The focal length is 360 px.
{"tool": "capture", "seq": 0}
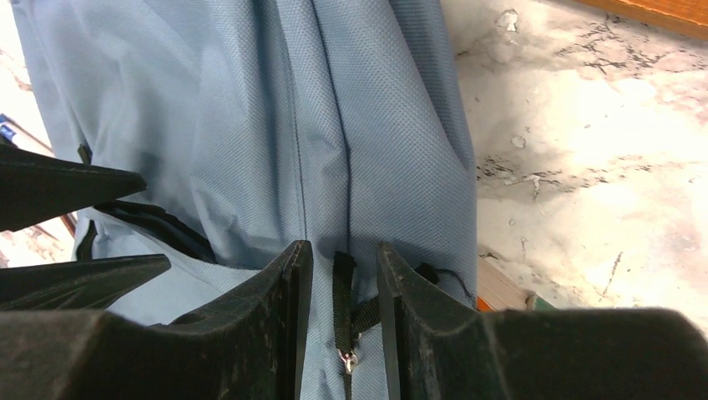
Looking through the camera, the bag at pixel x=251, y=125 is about 14.8 centimeters away.
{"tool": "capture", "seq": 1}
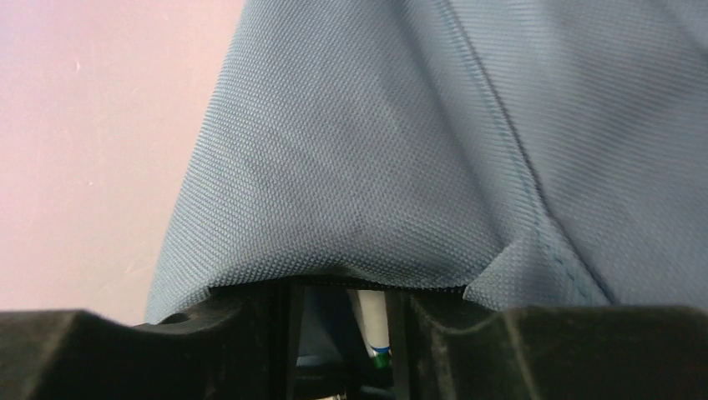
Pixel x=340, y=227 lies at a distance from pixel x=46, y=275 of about 60.7 centimeters.
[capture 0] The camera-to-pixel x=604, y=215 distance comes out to 15.9 centimeters.
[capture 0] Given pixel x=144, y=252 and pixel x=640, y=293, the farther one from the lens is pixel x=144, y=252.
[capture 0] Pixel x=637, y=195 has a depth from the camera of 15.1 centimeters.
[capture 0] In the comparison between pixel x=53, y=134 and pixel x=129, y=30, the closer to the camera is pixel x=129, y=30.
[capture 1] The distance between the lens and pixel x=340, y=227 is 9.7 centimeters.
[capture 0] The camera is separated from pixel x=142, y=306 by 29.1 centimeters.
